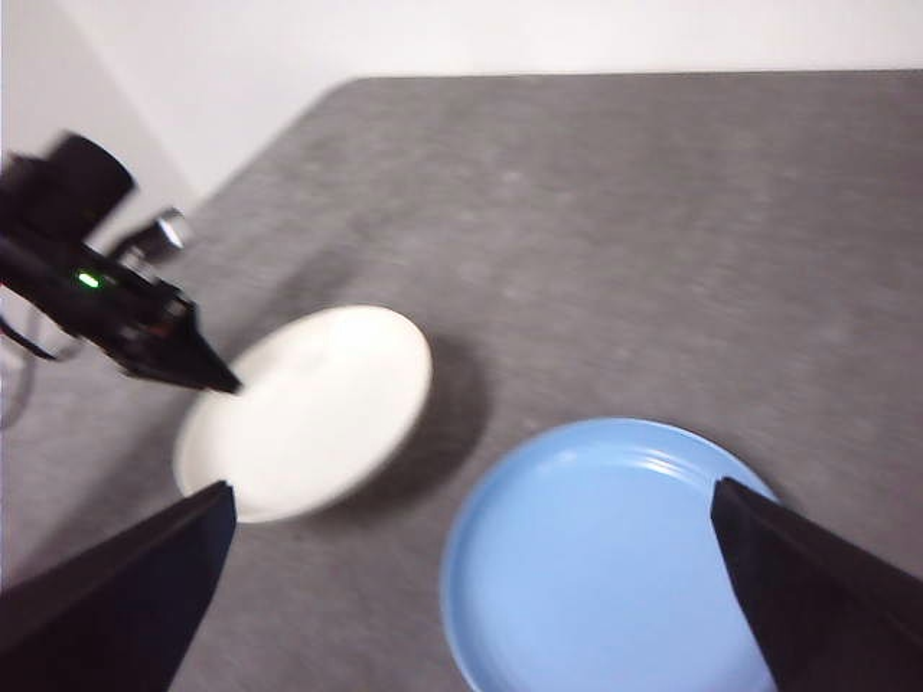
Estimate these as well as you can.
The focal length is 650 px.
gripper translation to the blue plate seen at [584, 577] = right by 3 inches / down by 8 inches / forward by 8 inches
lateral correction for the white plate seen at [332, 397] = left
tool tip to the white plate seen at [332, 397] along axis = 15 inches
